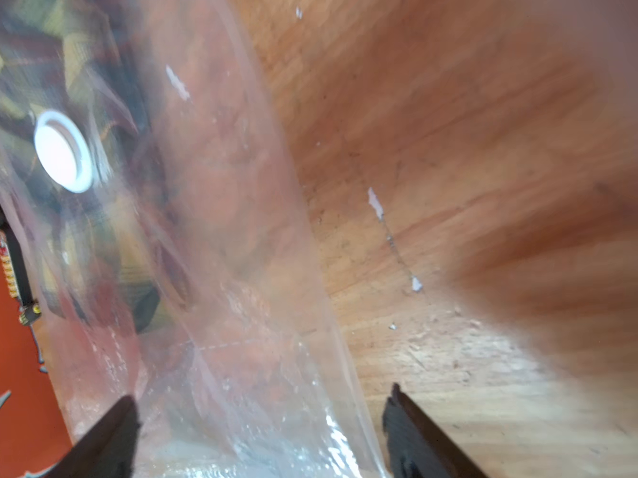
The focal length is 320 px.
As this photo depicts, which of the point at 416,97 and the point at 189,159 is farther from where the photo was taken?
the point at 189,159

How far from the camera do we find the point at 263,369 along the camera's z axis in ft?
0.651

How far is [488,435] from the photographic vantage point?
0.440ft

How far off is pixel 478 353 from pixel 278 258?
0.093 meters

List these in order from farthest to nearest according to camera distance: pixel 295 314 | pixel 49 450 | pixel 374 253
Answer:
1. pixel 49 450
2. pixel 295 314
3. pixel 374 253

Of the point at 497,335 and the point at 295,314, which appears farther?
the point at 295,314

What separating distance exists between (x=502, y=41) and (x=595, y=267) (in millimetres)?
66

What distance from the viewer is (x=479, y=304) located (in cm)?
12.4

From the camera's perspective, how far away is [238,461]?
240 mm

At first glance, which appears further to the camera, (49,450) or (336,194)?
(49,450)

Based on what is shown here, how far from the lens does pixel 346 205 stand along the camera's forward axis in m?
0.142

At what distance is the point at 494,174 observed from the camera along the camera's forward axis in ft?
0.368

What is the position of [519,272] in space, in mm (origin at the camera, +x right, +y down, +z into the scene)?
(62, 10, 116)

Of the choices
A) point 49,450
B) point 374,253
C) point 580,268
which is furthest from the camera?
point 49,450

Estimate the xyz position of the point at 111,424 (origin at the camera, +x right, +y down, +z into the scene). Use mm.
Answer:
(-52, 44, 73)

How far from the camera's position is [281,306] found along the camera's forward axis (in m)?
0.177

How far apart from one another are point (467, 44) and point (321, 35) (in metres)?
0.053

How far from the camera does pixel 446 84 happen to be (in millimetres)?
112

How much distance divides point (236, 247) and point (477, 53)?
0.137m

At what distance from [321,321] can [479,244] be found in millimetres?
78

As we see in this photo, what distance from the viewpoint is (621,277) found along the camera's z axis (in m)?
0.104

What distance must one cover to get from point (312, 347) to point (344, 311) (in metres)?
0.031

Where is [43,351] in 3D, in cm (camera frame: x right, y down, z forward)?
(-58.6, 22.5, 59.6)
